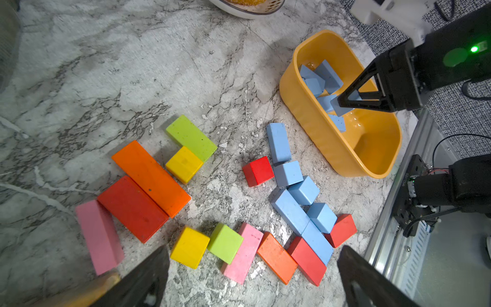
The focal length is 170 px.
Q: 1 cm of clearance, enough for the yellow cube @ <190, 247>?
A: No
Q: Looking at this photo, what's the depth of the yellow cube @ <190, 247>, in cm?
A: About 17.3 cm.
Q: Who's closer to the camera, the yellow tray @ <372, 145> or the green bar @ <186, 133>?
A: That's the green bar.
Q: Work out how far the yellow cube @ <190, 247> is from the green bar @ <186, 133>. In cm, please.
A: roughly 11.9 cm
